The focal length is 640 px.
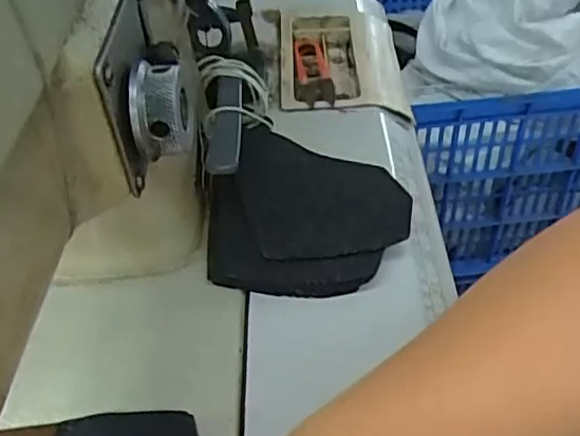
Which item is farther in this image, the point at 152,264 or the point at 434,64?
the point at 434,64

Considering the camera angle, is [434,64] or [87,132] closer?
[87,132]

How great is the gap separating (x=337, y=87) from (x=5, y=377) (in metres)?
0.388

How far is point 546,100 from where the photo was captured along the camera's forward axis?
706 mm

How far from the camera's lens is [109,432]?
30.1cm

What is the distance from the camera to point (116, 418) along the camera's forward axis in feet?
1.010

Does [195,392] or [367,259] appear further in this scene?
[367,259]

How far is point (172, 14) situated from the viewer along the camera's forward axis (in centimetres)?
36.3

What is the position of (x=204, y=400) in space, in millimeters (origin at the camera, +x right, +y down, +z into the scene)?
(-42, 90, 315)

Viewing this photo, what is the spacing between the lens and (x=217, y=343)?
339 mm

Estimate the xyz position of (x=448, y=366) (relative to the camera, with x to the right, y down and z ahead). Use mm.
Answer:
(61, 57, 246)

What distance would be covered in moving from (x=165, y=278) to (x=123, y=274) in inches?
0.99

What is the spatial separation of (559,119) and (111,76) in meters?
0.650

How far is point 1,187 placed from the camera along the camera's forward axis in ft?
0.600

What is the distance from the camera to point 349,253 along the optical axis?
1.174 feet

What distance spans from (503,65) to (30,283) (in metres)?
0.690

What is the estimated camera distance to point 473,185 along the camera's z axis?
80.3 cm

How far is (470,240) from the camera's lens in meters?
0.848

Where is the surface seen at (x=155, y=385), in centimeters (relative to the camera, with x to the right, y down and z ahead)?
(-6.8, 8.5, 32.4)

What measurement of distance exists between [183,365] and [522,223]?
0.610 m

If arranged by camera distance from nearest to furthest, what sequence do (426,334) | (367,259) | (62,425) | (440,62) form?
(426,334), (62,425), (367,259), (440,62)

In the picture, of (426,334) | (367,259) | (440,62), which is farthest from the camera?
(440,62)

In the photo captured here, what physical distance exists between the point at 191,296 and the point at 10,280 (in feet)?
0.595
